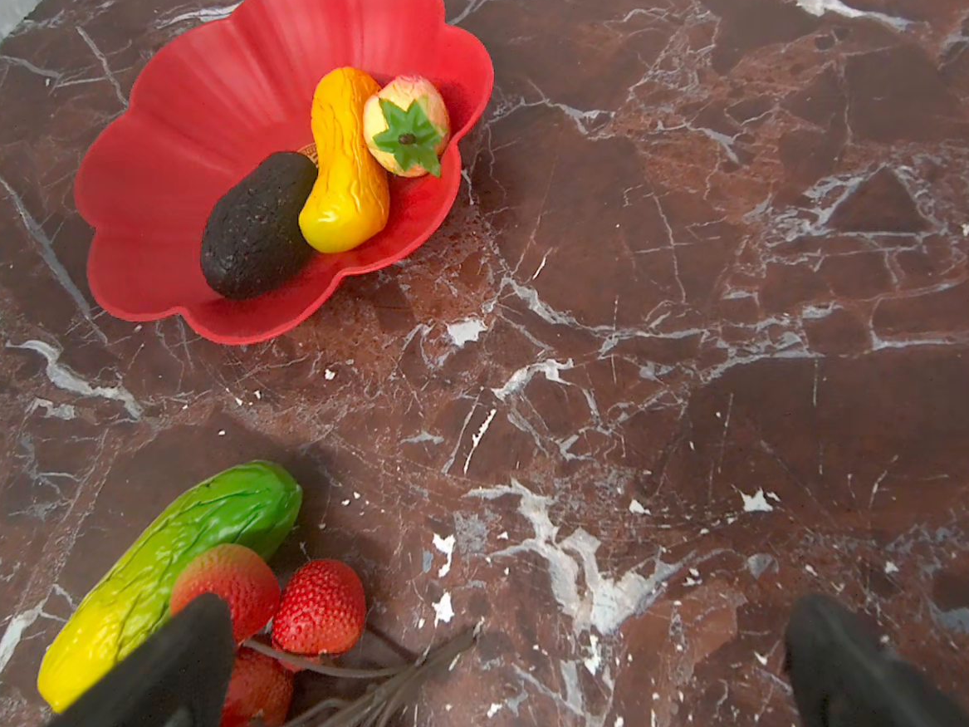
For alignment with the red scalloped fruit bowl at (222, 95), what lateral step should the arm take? 19.1 cm left.
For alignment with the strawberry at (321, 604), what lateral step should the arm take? 7.1 cm left.
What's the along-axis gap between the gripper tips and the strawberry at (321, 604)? Roughly 8.9 cm.
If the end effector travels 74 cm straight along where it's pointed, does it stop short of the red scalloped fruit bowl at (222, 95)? No.
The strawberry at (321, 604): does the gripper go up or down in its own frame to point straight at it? Down.
